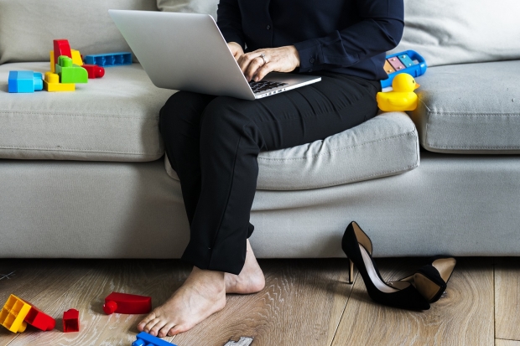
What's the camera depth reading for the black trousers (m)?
2.15
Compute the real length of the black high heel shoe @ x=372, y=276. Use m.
0.25
